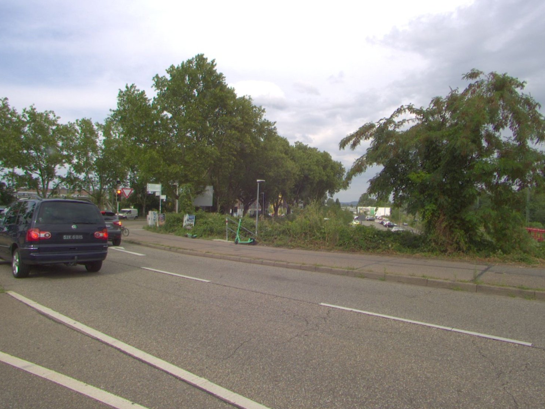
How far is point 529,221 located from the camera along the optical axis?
11.3 meters

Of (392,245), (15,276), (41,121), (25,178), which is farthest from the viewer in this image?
(25,178)

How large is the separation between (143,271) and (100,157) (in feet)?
208

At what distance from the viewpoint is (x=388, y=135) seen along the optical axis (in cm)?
1168

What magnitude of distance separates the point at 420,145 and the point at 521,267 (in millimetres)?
4140

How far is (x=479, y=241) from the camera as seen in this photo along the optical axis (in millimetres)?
12298

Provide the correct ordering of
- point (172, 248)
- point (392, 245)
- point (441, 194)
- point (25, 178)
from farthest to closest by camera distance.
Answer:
point (25, 178)
point (172, 248)
point (392, 245)
point (441, 194)

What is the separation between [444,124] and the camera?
12059 millimetres

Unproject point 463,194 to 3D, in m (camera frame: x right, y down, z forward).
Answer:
(6.16, -0.32, 11.67)

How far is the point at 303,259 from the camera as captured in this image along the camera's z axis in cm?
1161

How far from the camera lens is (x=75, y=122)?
61322 mm

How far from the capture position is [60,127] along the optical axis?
51.3m

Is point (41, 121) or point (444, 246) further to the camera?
point (41, 121)

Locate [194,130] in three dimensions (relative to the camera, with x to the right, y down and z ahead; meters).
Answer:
(-9.44, -8.65, 44.32)

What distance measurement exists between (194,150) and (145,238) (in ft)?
85.5

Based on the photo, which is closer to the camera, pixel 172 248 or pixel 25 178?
pixel 172 248

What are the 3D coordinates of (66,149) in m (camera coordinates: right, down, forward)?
(-30.64, -7.83, 54.31)

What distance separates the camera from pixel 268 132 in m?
68.3

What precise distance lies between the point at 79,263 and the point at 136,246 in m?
7.77

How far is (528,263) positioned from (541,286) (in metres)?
3.14

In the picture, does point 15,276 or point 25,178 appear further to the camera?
point 25,178

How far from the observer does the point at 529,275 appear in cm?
857

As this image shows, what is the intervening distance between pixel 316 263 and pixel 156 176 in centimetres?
3524
